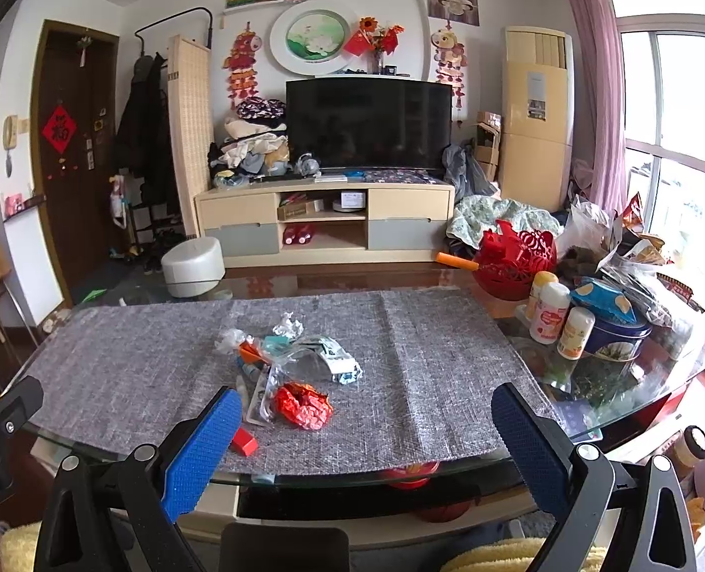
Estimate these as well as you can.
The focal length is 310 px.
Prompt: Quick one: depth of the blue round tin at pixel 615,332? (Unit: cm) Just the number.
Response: 38.0

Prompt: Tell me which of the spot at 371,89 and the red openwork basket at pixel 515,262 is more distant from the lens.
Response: spot at 371,89

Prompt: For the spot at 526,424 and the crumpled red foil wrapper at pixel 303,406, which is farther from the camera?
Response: crumpled red foil wrapper at pixel 303,406

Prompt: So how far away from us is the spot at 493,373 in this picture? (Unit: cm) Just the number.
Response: 41.2

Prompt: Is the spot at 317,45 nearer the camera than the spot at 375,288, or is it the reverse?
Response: spot at 375,288

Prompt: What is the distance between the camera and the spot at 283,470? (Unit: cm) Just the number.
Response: 28.5

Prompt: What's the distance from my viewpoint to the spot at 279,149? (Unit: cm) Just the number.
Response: 173.4

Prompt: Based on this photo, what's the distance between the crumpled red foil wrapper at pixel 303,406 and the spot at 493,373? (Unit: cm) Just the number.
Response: 27.9

